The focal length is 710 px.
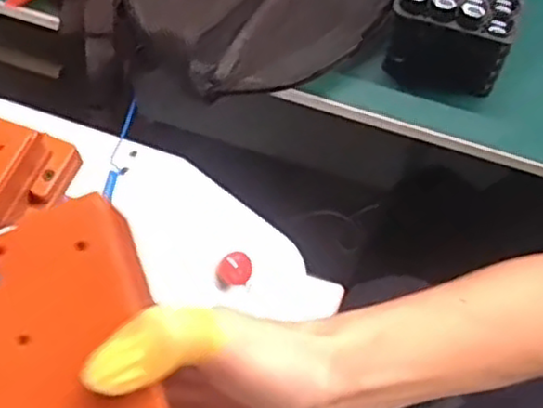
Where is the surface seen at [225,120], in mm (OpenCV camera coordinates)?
(-82, -149, 1291)

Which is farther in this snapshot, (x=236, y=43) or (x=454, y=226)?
(x=454, y=226)

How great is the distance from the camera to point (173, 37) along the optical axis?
592 mm

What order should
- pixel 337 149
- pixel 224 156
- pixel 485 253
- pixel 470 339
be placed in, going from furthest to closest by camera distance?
pixel 224 156 > pixel 337 149 > pixel 485 253 > pixel 470 339

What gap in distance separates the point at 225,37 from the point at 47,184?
24.6 cm

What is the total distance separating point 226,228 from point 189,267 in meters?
0.046

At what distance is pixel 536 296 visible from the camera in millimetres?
388

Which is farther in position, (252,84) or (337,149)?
(337,149)

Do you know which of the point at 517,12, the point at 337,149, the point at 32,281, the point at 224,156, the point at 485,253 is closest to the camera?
the point at 32,281

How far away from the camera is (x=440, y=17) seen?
557 millimetres

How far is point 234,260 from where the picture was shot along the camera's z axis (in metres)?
0.614

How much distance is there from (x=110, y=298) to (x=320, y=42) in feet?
1.357

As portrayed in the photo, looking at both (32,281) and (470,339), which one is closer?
(32,281)

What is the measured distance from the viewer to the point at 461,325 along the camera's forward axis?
365mm

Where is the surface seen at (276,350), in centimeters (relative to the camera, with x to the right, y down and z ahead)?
(0.2, 5.7, 28.0)

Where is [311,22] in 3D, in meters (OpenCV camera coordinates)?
(0.035, -0.159, 0.628)

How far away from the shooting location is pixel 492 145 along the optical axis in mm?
595

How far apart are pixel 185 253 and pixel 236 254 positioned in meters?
0.043

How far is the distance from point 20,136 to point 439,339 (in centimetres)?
26.2

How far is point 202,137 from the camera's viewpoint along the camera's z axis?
133.4 centimetres

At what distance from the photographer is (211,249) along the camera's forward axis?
0.625m

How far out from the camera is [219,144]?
1.341 meters

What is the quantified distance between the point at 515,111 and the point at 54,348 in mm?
472
